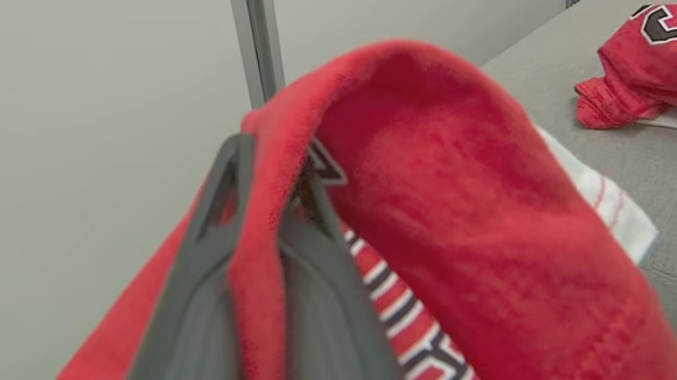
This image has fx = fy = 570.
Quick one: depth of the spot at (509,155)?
Looks like 10.3 centimeters.

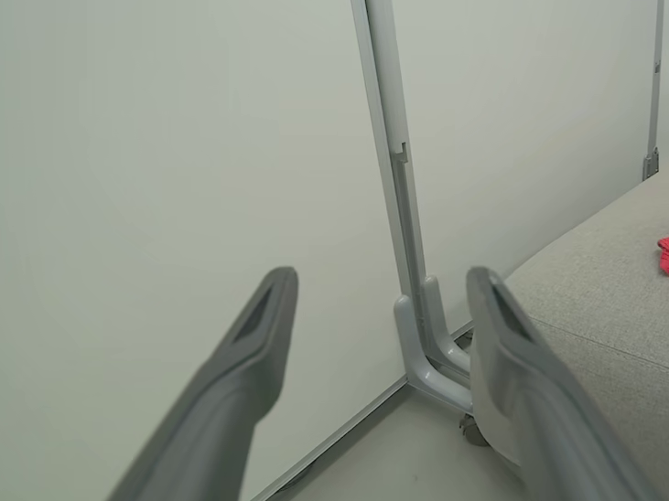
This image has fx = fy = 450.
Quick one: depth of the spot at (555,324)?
Looks like 47.9 centimeters.

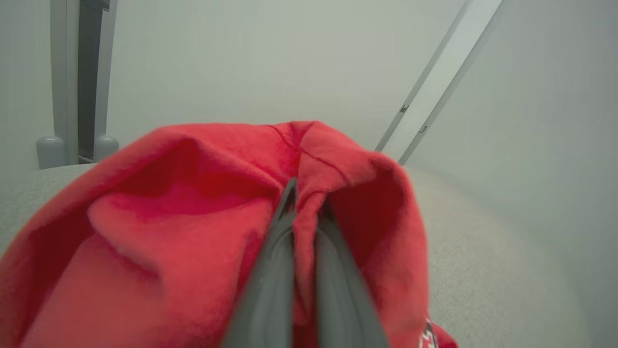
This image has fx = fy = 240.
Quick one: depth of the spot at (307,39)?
Looks like 59.4 centimeters.

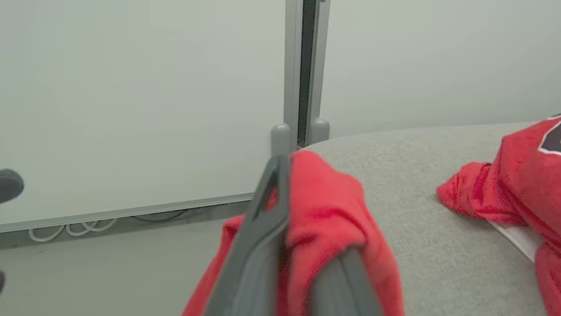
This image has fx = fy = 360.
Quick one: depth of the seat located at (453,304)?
Looks like 23.1 centimeters.

